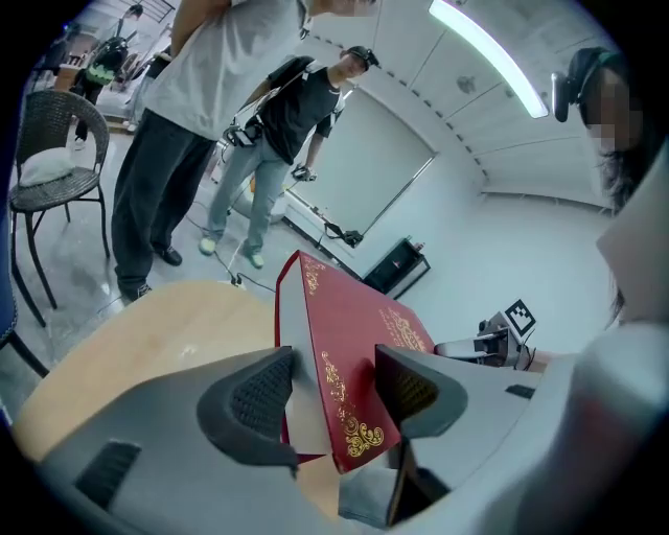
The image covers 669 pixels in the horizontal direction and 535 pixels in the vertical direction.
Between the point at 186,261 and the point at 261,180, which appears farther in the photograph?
the point at 261,180

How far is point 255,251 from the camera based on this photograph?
48.56 inches

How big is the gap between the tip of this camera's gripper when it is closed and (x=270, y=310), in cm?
37.4

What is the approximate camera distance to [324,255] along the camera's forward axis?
2.551 meters

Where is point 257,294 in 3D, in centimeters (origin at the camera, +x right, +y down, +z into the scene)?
(-52.9, 16.7, 102.5)

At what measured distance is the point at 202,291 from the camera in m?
0.316

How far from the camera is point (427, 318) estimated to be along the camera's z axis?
180.9cm

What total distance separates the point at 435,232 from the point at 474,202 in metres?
0.947

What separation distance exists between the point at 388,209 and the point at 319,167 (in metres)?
1.295

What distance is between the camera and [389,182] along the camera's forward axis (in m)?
2.291

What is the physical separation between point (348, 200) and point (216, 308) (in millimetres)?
2503

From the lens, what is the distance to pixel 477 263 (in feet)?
5.179

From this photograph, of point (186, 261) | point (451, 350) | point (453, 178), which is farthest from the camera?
point (453, 178)

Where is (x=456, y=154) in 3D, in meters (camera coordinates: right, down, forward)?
(1.962, -1.873, 1.839)

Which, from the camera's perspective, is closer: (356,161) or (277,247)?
(277,247)

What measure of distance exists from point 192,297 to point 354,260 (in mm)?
2437

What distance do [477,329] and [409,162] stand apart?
2.524 metres

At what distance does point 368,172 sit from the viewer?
2.262m

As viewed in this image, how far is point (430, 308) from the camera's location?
1851mm

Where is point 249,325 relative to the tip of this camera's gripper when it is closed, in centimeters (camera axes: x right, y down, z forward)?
(-21.4, 8.1, 23.7)

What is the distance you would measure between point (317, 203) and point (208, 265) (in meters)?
2.008

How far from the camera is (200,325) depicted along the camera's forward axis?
260mm

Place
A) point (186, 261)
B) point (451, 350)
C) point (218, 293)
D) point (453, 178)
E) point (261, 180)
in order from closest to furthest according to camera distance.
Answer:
point (451, 350), point (218, 293), point (186, 261), point (261, 180), point (453, 178)

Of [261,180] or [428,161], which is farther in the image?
[428,161]

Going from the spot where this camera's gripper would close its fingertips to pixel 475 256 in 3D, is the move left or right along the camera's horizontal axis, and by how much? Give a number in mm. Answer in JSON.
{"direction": "right", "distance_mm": 1810}

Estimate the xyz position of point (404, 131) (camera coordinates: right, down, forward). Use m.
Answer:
(1.117, -2.238, 1.944)

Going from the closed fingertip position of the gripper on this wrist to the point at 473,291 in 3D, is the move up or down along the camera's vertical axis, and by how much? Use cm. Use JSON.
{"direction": "down", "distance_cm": 18.4}
